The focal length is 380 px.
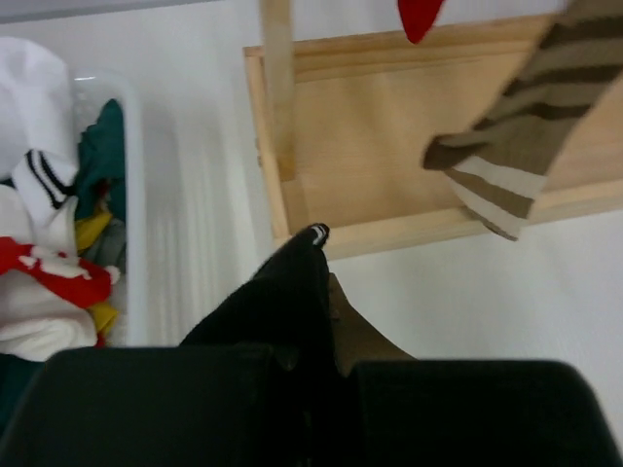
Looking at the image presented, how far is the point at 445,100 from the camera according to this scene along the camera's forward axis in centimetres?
45.0

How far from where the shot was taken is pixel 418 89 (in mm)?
454

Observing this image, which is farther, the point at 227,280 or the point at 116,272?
the point at 227,280

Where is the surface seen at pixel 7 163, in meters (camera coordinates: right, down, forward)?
(-0.282, -0.064, 0.343)

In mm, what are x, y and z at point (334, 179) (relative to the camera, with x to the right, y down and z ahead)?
(19, -58, 408)

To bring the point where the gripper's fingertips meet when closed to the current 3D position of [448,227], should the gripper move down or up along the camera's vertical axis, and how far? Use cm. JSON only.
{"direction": "up", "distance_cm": 2.6}

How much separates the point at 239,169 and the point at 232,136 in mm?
44

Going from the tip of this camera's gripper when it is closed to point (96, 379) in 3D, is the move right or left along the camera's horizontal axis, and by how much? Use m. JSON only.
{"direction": "left", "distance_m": 0.020}

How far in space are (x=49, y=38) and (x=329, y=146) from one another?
1.243 ft

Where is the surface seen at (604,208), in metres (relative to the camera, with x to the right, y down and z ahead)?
(0.304, -0.027, 0.398)

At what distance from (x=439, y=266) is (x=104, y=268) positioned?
0.321m

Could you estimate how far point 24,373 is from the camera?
0.294m

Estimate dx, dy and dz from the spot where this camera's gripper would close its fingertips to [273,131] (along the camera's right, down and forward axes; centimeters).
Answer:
(-3.8, -10.7, 17.7)

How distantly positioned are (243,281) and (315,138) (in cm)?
17.7

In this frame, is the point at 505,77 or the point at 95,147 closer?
the point at 95,147

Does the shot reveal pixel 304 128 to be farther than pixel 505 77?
No

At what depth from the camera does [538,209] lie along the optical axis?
36.0 centimetres

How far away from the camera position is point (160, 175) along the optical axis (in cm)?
40.7

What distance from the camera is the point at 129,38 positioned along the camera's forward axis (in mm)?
472

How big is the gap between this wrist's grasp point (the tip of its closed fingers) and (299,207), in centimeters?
25.1

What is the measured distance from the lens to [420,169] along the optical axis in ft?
1.367

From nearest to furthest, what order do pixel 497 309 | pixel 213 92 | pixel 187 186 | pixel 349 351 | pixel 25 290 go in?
pixel 349 351 < pixel 25 290 < pixel 497 309 < pixel 187 186 < pixel 213 92

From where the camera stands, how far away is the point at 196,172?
0.410 m

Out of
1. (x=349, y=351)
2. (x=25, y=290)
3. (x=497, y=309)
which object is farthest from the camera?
(x=497, y=309)

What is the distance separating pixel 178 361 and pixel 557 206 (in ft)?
1.338

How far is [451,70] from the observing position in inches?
18.36

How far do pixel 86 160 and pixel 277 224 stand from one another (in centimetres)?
16.7
